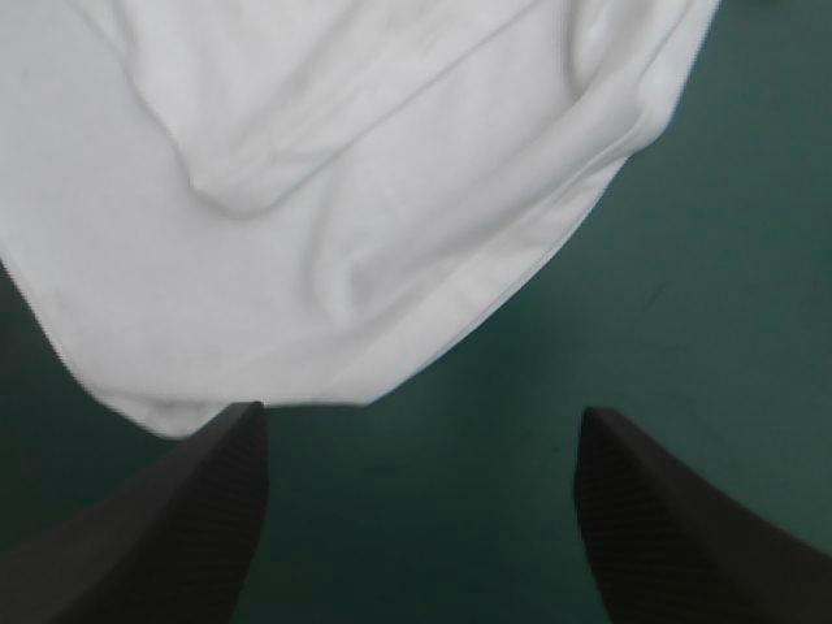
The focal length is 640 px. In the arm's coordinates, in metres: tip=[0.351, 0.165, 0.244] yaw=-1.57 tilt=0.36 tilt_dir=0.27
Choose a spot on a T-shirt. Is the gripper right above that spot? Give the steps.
T-shirt: pixel (365, 170)
Spot straight below the gripper: (451, 352)
Offset right in the picture ≈ -0.039 m
Offset up in the picture ≈ 0.078 m
Picture right, in the arm's axes = (cos(yaw), sin(yaw)) = (cos(-1.57), sin(-1.57)) = (0.001, -1.000)
Picture up, in the arm's axes = (-sin(yaw), cos(yaw)) = (1.000, 0.001)
Move = offset right × picture right + offset up × picture up = -0.039 × (0.001, -1.000) + 0.078 × (1.000, 0.001) = (0.078, 0.039) m
Target = tip + move = (0.351, 0.165) + (0.078, 0.039) = (0.429, 0.204) m
Distance to move = √(0.078² + 0.039²) = 0.087 m
Lined up (within 0.02 m)? 0.087 ≥ 0.02, so no
